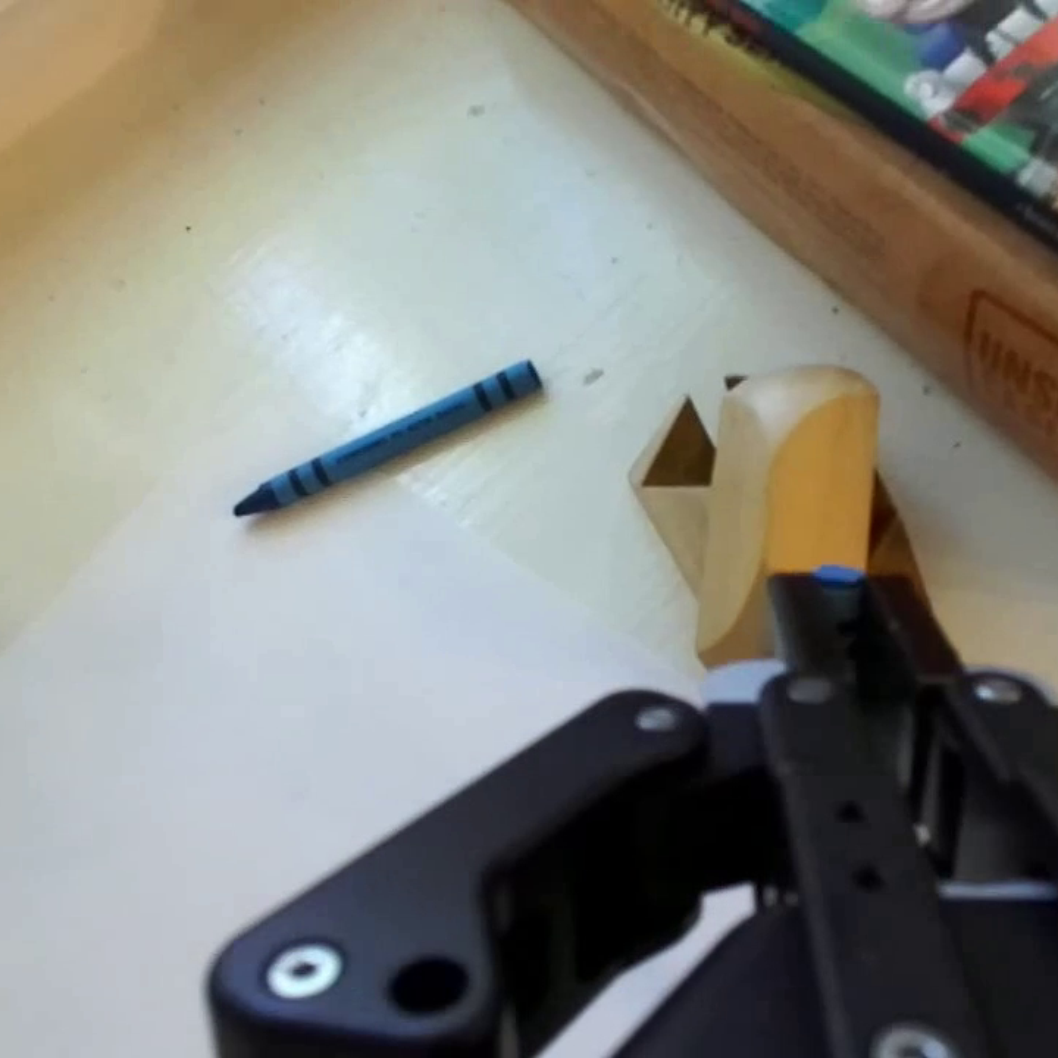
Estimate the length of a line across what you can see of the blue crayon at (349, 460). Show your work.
Physical span ≈ 8.5 cm
Endpoints: (235, 514), (537, 373)
Span in pixels = √((537 − 235)² + (514 − 373)²) = 333 px
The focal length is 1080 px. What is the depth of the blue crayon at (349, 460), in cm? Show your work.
Depth = focal length × physical span ÷ span in pixels = 1080 × 8.5 ÷ 333 = 27.6 cm
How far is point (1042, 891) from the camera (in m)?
0.097
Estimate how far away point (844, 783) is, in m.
0.102
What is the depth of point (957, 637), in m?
0.226
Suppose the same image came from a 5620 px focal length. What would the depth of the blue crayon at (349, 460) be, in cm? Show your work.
Depth = focal length × physical span ÷ span in pixels = 5620 × 8.5 ÷ 333 = 143.5 cm
